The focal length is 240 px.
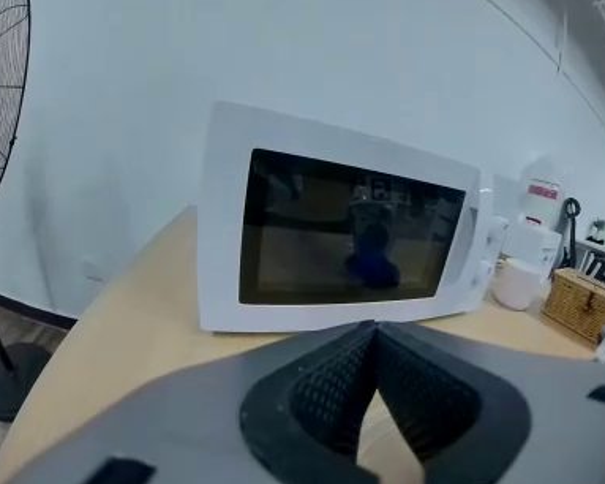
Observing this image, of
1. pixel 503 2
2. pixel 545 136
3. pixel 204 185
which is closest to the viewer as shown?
pixel 204 185

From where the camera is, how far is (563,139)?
1.047 metres

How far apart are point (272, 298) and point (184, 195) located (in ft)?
2.543

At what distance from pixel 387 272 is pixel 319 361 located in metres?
0.236

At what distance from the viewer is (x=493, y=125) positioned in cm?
93.6

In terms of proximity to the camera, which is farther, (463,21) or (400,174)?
(463,21)

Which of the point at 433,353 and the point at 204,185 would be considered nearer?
the point at 433,353

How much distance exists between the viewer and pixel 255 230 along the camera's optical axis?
0.246 meters

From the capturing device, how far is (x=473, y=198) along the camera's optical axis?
26.4cm

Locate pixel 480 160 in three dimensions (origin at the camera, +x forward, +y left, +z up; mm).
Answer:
(1003, -958, 431)

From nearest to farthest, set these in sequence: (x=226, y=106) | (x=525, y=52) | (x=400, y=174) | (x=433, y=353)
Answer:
1. (x=433, y=353)
2. (x=226, y=106)
3. (x=400, y=174)
4. (x=525, y=52)

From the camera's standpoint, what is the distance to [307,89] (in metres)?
0.799

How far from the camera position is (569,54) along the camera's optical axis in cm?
77.1

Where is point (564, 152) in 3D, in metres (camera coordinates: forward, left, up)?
(1.088, -2.088, 0.670)

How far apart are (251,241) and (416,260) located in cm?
20.6

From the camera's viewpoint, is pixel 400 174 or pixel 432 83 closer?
pixel 400 174

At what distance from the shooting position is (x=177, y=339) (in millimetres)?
281

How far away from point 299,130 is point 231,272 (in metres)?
0.158

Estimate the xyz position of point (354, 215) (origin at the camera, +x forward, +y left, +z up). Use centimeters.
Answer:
(25.6, -5.6, 2.8)

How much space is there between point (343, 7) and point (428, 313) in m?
1.112

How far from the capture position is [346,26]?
2.342ft

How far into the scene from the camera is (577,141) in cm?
107.7

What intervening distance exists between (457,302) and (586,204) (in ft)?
9.673
